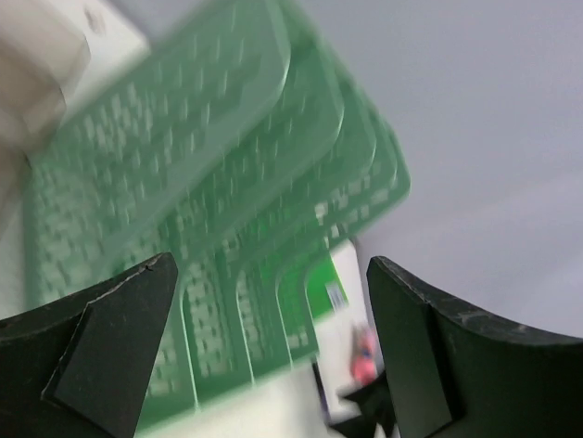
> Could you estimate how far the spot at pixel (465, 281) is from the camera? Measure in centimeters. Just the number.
94.8
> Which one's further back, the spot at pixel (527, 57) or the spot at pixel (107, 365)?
spot at pixel (527, 57)
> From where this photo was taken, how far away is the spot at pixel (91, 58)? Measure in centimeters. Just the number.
42.4
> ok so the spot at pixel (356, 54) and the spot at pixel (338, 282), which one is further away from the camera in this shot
spot at pixel (338, 282)
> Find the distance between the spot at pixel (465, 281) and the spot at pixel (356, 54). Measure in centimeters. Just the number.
65.8
